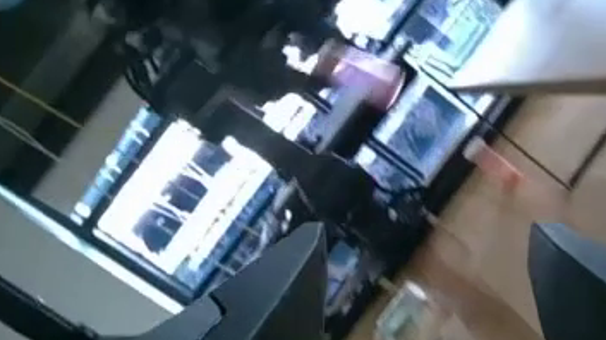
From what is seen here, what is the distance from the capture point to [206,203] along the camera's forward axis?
353.7cm

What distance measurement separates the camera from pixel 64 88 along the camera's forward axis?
10.875 feet

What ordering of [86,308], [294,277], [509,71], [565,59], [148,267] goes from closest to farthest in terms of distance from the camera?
[294,277]
[565,59]
[509,71]
[86,308]
[148,267]

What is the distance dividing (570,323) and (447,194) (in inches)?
27.32

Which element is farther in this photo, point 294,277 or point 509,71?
point 509,71

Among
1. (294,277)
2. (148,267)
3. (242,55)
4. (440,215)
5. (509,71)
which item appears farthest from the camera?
(148,267)

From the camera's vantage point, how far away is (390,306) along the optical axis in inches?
26.96

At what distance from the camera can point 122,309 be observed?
10.955 feet

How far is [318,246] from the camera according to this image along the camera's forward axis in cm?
9.6

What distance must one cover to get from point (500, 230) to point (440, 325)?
0.375 ft

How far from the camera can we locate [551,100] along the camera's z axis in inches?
25.57

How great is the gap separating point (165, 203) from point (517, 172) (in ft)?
10.197

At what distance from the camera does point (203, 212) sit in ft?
11.617

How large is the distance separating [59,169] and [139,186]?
44.5 centimetres

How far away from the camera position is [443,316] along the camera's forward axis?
55.0cm

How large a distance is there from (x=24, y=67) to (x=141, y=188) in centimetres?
90.5

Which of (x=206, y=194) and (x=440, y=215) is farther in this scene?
(x=206, y=194)

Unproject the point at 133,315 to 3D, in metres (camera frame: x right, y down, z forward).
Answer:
(-0.943, 0.818, 3.351)

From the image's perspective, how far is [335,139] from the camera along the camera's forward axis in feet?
3.684

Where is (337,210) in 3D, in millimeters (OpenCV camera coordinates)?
(49, 54, 760)

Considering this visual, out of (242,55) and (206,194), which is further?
(206,194)

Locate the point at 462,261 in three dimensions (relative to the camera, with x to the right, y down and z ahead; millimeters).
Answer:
(174, 100, 593)

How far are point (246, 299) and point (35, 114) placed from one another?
3592 mm
